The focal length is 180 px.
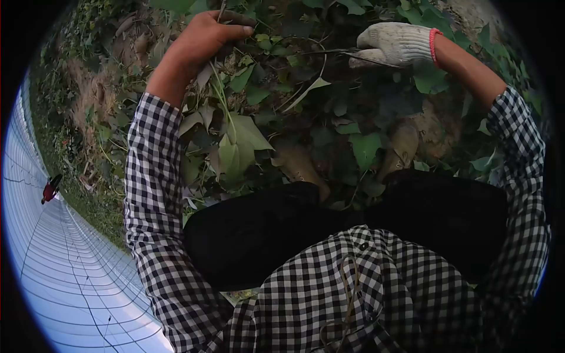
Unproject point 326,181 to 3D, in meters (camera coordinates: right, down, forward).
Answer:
(0.137, -0.005, 0.530)

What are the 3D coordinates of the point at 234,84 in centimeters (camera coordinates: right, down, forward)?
(-9.8, -21.0, 33.5)

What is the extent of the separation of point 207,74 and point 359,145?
0.277 meters

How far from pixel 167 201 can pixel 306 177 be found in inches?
14.31

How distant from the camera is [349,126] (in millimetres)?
304

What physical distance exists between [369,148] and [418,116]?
249 millimetres

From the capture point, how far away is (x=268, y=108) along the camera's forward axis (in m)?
0.387

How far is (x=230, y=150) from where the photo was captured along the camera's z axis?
222 millimetres

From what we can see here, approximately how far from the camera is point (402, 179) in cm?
33.2

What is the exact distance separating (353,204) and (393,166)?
167 mm

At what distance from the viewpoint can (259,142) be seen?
27.1 cm

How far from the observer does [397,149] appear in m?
0.394

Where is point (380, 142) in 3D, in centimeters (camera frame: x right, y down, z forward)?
(19.1, -7.9, 30.2)

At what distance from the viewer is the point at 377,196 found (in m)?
0.428

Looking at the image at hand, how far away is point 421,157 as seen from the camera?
406 millimetres

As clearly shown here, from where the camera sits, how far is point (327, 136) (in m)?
0.332
